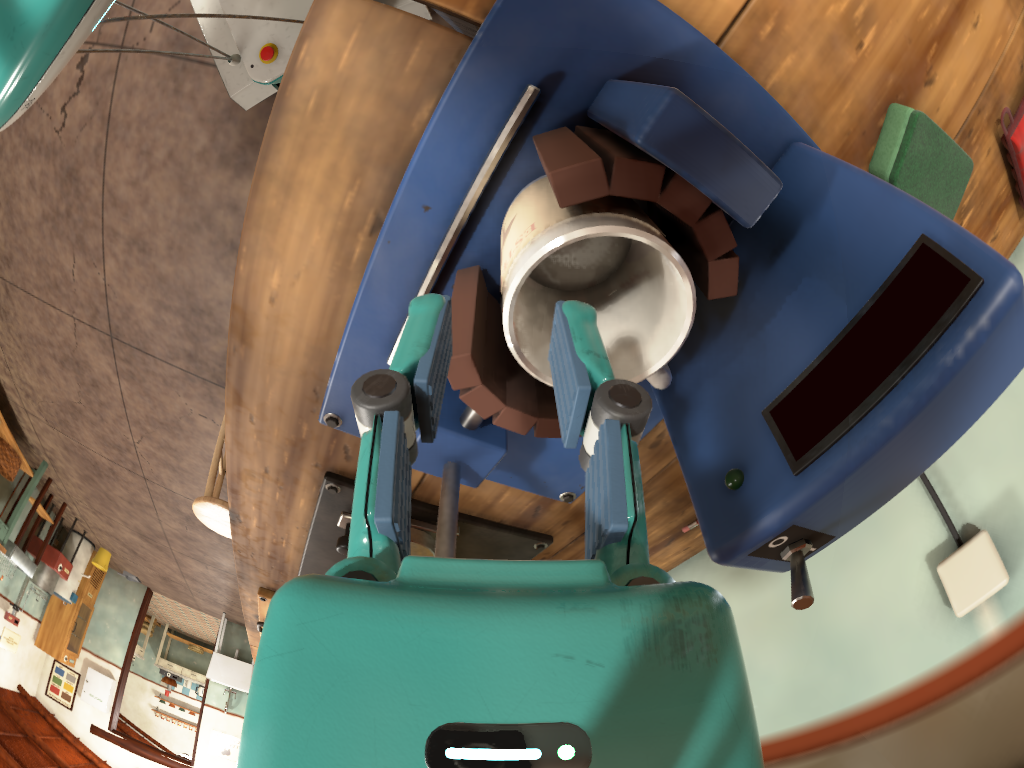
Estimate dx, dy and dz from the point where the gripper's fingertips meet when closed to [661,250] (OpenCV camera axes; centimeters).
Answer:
(5.9, -3.9, 1.1)

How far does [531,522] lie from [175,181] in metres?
1.397

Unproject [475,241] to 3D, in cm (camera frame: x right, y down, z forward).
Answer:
(-2.1, -8.4, 24.2)

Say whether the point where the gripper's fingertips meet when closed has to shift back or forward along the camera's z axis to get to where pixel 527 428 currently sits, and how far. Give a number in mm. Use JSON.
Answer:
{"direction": "forward", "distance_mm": 77}

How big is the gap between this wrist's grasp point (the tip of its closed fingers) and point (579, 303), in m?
0.030

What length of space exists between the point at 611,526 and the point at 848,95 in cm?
32.0

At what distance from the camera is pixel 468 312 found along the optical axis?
20.8cm

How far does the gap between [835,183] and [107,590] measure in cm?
667.0

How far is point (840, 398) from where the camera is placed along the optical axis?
0.428 feet

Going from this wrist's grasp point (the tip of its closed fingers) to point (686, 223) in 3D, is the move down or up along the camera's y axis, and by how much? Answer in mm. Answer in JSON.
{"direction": "up", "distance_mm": 50}

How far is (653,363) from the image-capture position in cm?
18.5

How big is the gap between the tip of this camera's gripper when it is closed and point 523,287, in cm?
10.6

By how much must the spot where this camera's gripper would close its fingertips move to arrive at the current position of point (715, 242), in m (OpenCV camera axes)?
(0.082, -0.045, 0.012)

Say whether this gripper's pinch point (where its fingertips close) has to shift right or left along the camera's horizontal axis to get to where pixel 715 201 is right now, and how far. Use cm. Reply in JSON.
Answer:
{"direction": "right", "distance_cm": 7.8}

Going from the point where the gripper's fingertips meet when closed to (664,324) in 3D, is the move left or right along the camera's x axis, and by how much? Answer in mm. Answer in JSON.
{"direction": "right", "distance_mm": 73}

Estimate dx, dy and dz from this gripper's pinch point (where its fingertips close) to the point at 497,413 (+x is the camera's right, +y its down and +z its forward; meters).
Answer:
(-0.004, 0.024, 0.074)

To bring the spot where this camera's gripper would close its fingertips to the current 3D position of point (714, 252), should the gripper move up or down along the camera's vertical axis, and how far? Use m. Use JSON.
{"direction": "up", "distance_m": 0.042}

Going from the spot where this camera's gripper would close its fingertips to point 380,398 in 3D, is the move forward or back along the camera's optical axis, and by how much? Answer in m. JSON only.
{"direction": "back", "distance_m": 0.038}

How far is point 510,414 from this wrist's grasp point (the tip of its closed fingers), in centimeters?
7.5

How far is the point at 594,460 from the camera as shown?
0.102 metres
